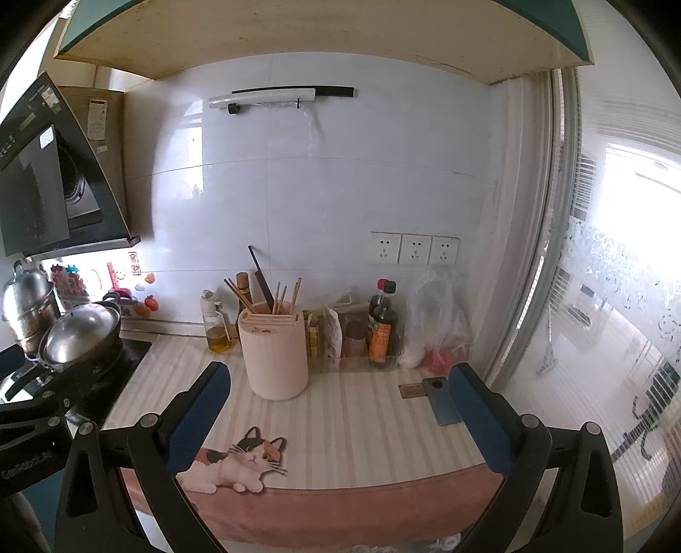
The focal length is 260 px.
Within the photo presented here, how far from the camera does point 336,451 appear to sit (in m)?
0.436

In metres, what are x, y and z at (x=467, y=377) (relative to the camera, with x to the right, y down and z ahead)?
(0.052, 0.036, 0.094)

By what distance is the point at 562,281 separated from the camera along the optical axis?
0.417 meters

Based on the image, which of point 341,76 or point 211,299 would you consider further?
point 211,299

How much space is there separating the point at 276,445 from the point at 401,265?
0.516m

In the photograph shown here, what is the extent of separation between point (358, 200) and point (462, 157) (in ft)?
0.949

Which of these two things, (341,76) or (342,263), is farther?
(342,263)

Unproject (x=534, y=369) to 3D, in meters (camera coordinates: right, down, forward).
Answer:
(0.479, 0.199, 0.491)

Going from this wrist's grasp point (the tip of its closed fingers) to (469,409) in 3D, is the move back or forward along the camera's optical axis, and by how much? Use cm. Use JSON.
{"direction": "back", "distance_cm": 4.3}

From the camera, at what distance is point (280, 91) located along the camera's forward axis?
0.418 m

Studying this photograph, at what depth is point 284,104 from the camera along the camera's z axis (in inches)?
18.10

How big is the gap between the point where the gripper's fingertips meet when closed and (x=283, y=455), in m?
0.416

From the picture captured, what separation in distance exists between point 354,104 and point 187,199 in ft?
1.485

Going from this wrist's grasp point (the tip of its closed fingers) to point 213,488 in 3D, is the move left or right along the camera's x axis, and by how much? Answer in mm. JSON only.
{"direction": "left", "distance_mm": 225}

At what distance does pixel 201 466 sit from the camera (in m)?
0.362

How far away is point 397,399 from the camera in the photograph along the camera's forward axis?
56.0cm

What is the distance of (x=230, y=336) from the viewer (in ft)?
2.124

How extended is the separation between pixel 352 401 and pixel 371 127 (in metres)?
0.615

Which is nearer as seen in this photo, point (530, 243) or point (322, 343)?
point (530, 243)

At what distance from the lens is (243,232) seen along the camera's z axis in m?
0.599

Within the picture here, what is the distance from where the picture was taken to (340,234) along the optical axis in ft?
2.031

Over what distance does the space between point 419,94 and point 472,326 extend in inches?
24.13

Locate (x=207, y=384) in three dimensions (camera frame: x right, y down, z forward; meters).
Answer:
(-0.050, 0.037, 0.087)

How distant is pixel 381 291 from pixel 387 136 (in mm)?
394

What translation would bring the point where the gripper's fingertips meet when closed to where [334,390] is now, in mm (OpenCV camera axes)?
(-12, 201, 453)
